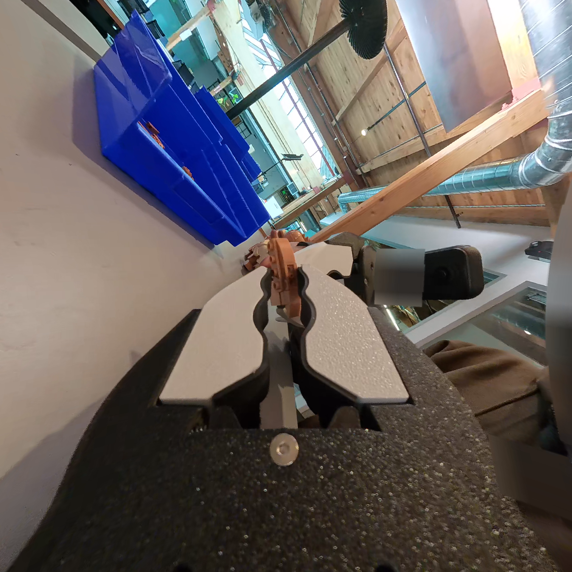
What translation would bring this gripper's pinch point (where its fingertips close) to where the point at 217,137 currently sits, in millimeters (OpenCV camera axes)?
(-146, -311, 372)

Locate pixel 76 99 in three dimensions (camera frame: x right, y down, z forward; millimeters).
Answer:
(-227, -202, 260)

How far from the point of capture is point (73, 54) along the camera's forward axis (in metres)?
0.329

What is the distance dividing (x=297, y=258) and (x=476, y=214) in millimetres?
4239

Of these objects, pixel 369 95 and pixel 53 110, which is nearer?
pixel 53 110

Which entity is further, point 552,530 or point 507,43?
point 507,43

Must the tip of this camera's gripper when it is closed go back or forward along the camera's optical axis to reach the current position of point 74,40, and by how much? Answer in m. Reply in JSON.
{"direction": "forward", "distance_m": 0.222}

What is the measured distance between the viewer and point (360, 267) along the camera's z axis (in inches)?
8.79

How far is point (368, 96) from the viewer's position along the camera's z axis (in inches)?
165.96

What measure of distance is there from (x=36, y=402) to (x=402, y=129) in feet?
16.756

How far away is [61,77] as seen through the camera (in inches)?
10.24

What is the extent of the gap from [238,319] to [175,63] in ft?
19.256

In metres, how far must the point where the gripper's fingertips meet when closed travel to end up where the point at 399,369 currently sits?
0.088

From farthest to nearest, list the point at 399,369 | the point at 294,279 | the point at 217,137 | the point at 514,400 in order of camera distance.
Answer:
the point at 217,137 → the point at 514,400 → the point at 294,279 → the point at 399,369

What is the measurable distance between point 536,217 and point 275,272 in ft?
11.995

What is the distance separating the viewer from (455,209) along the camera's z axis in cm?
379.4

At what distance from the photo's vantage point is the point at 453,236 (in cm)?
331.6

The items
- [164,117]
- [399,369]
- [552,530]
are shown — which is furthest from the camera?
[164,117]

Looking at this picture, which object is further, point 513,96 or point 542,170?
point 513,96

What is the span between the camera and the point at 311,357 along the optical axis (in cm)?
7.5

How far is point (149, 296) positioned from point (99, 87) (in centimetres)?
33.6

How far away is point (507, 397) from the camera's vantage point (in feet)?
0.799

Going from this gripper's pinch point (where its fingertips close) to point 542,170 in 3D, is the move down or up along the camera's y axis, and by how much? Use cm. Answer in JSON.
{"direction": "up", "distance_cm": 78.2}

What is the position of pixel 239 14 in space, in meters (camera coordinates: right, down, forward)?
(-0.944, -5.472, 4.830)

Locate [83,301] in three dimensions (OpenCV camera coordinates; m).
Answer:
(-0.112, 0.009, 0.132)

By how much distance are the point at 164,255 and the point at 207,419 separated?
0.210 m

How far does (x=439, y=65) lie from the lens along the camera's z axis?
1721 millimetres
